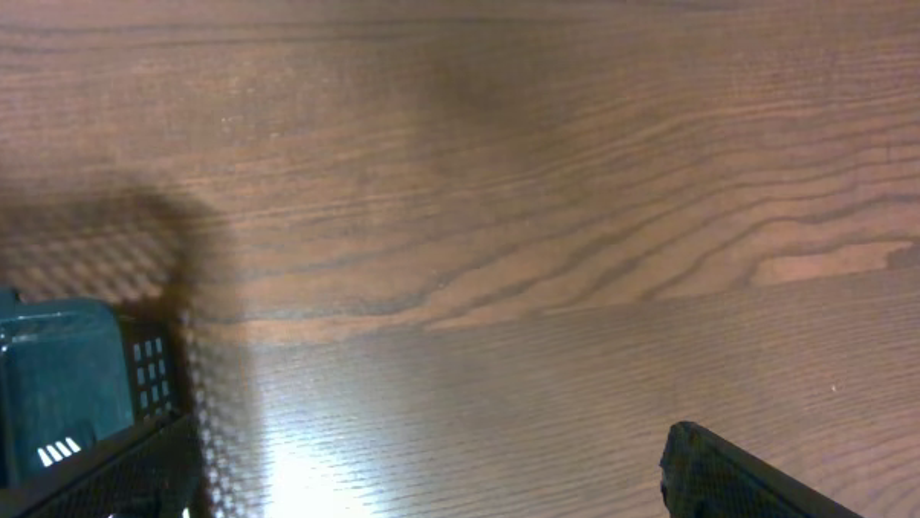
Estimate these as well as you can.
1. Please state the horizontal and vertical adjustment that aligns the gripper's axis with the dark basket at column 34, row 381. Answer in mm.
The in-plane displacement from the gripper axis to the dark basket at column 34, row 381 amounts to 235 mm left and 109 mm down.
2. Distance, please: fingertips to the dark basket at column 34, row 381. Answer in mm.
The distance from the fingertips to the dark basket at column 34, row 381 is 308 mm.
